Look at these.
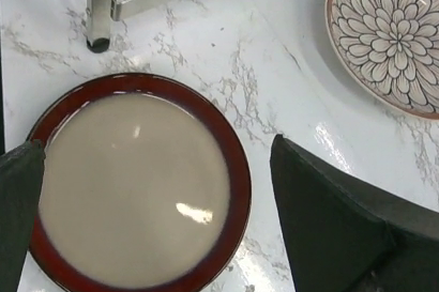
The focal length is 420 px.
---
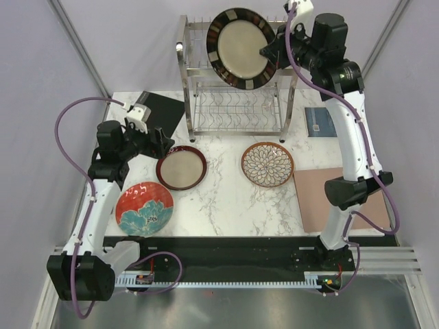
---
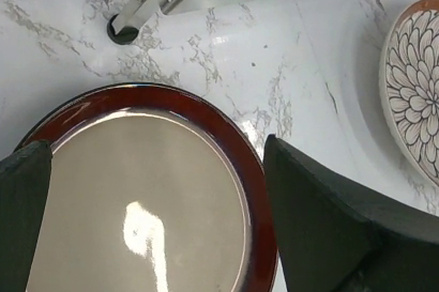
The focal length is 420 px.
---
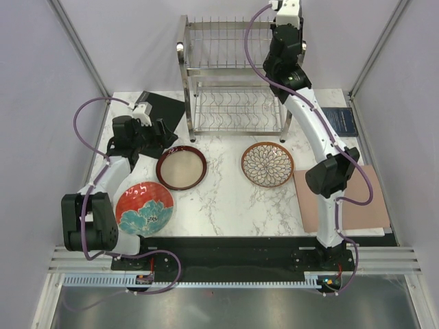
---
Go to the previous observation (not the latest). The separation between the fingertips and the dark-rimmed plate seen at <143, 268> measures 170 mm.
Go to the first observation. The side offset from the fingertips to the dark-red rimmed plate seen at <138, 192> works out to 18 mm to the left.
